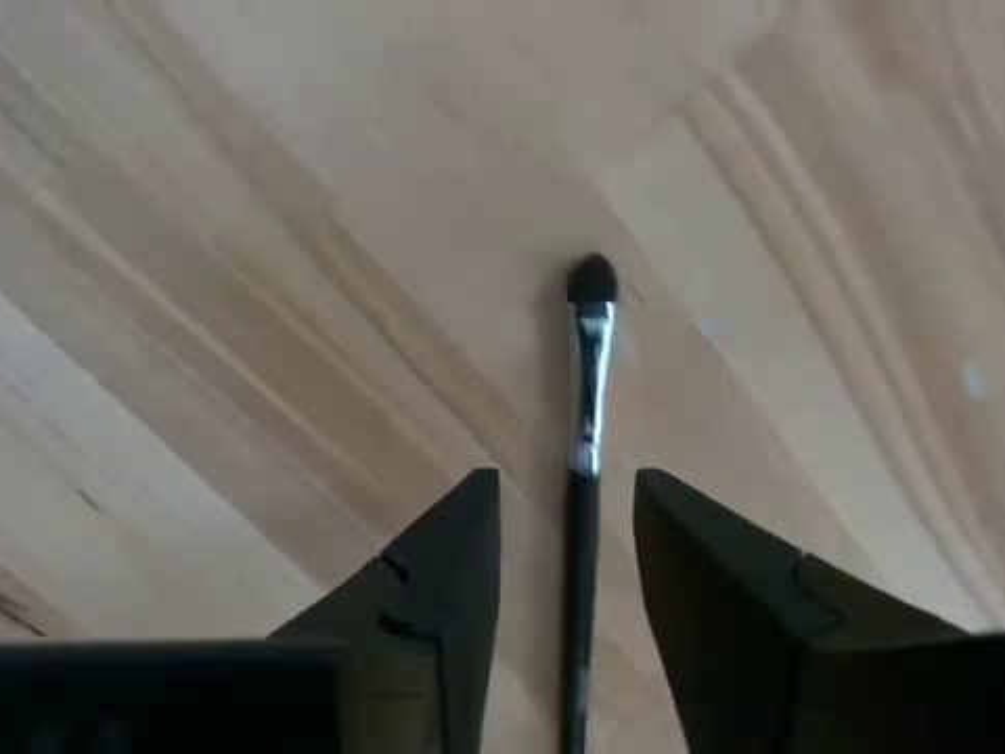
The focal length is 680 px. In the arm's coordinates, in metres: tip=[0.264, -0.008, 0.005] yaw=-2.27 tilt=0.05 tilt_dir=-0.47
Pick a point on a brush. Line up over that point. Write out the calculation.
Brush: pixel (583, 449)
Going straight down, the gripper lands at: (569, 451)
Gap right in the picture: about 0.002 m
Gap up in the picture: about 0.001 m
Picture right, in the arm's axes = (cos(yaw), sin(yaw)) = (cos(-2.27), sin(-2.27)) = (-0.644, -0.765)
Picture up, in the arm's axes = (-sin(yaw), cos(yaw)) = (0.765, -0.644)
Move = gap right * picture right + gap up * picture up = 0.002 * (-0.644, -0.765) + 0.001 * (0.765, -0.644) = (-0.001, -0.002) m
Goal = tip + move = (0.264, -0.008) + (-0.001, -0.002) = (0.263, -0.010) m
Distance to move = sqrt((-0.001)^2 + (-0.002)^2) = 0.002 m
Lined up before moving (within 0.02 m)? 0.002 < 0.02, so yes
